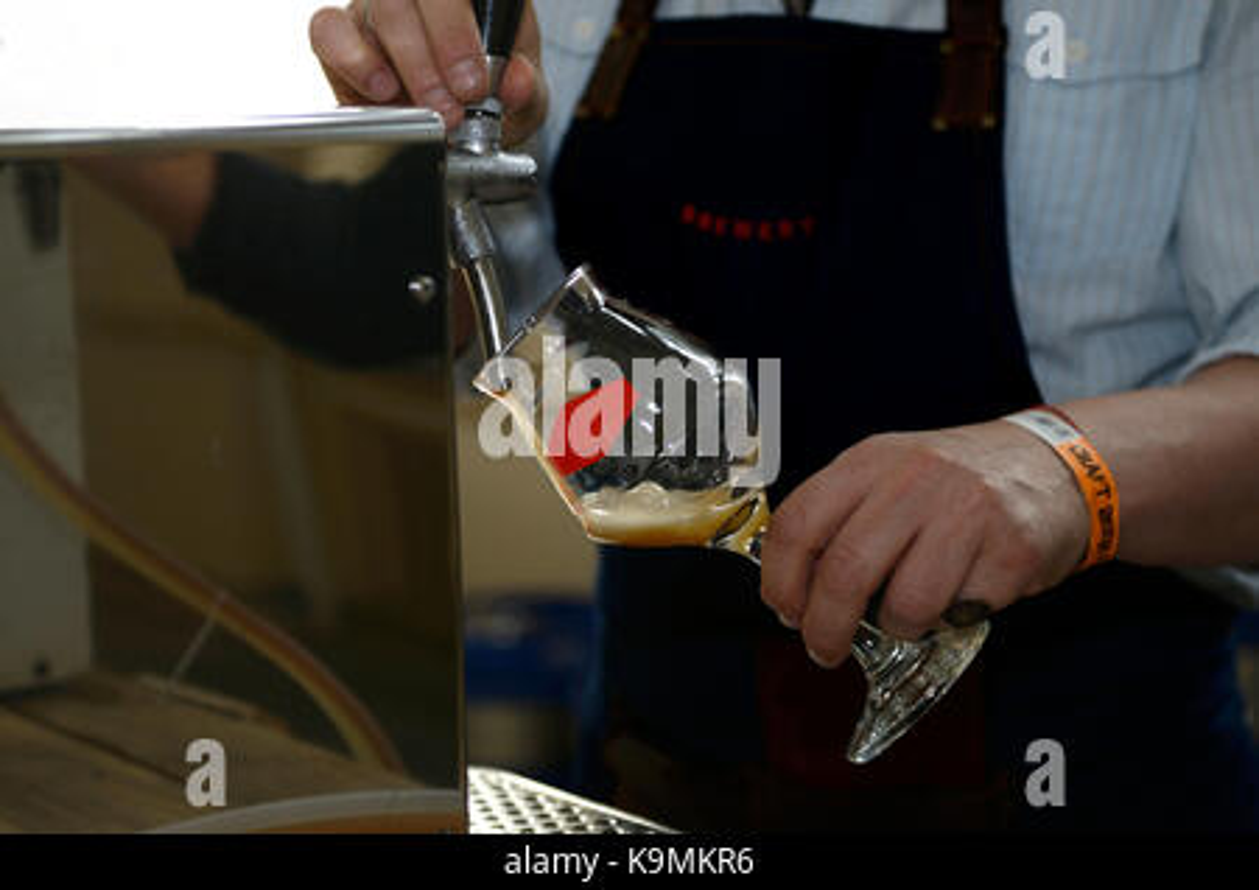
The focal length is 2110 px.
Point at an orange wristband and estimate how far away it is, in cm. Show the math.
Position in the image: (1081, 474)
Edge pixels: (1044, 407), (1117, 549)
Size in pixels = √((1117 - 1044)² + (549 - 407)²) = 160 px
Real size ≈ 5.4 cm
Depth = focal length × real size / size in pixels = 2110 × 5.4 / 160 = 71.2 cm
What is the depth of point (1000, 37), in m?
0.831
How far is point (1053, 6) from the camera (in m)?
0.820
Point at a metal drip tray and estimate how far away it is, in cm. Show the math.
Position in the image: (541, 810)
Edge pixels: (468, 796), (670, 832)
Size in pixels = √((670 - 468)² + (832 - 796)²) = 205 px
Real size ≈ 7.4 cm
Depth = focal length × real size / size in pixels = 2110 × 7.4 / 205 = 76.2 cm
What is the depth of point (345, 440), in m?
0.603
